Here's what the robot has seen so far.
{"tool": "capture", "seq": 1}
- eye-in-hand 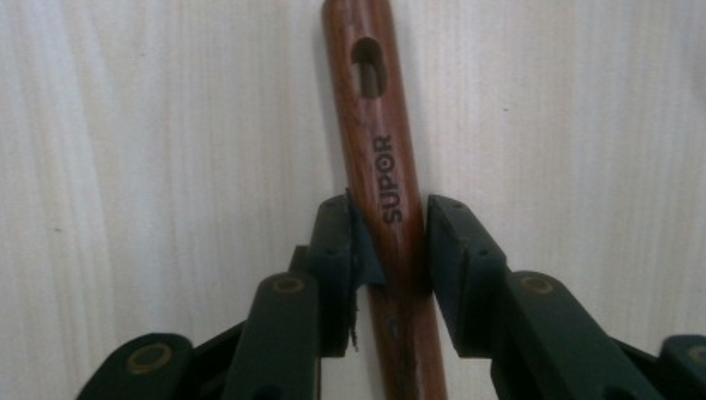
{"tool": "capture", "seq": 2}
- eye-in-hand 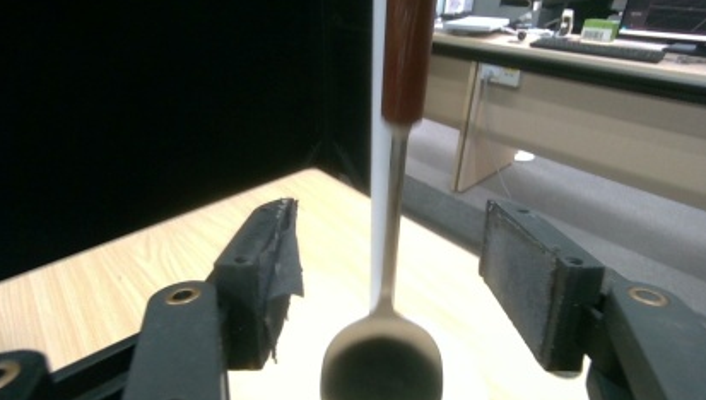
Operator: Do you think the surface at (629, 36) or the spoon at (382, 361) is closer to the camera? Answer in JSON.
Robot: {"value": "spoon at (382, 361)"}
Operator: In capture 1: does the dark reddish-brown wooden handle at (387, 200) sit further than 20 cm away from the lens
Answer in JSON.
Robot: {"value": false}
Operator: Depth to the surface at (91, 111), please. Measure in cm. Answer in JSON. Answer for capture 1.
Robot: {"value_cm": 10.9}
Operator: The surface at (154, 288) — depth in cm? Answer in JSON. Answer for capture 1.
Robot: {"value_cm": 11.9}
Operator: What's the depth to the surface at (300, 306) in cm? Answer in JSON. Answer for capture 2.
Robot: {"value_cm": 45.6}
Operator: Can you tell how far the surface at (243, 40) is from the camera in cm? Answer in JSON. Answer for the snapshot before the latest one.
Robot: {"value_cm": 10.6}
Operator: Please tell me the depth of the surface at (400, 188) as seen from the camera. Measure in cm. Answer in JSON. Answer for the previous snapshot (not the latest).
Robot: {"value_cm": 8.9}
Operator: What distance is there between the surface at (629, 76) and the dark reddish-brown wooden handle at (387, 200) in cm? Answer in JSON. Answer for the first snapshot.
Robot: {"value_cm": 8.7}
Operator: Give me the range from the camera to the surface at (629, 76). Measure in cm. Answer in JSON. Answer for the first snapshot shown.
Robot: {"value_cm": 11.0}
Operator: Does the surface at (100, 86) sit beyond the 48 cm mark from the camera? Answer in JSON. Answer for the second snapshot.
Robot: {"value": true}
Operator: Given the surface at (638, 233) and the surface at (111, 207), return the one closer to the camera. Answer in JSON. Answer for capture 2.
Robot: {"value": "surface at (111, 207)"}
